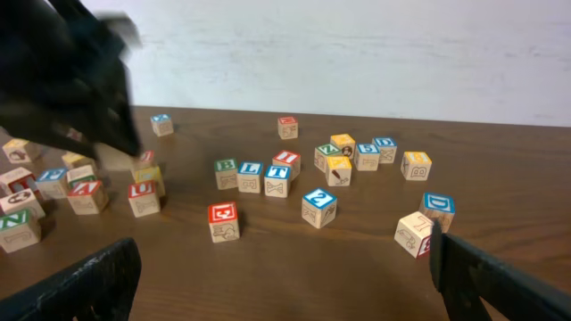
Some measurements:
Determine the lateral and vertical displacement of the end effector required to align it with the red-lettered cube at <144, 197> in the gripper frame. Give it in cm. Left 16.5 cm / down 11.1 cm
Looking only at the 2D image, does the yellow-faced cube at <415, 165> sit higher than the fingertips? Yes
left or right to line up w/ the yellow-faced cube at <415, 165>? Right
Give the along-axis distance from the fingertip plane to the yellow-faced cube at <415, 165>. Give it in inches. 11.5 in
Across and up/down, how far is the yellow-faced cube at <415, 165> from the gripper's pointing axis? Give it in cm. Right 18.2 cm / down 10.3 cm
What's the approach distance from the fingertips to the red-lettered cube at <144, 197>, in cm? 21.8 cm
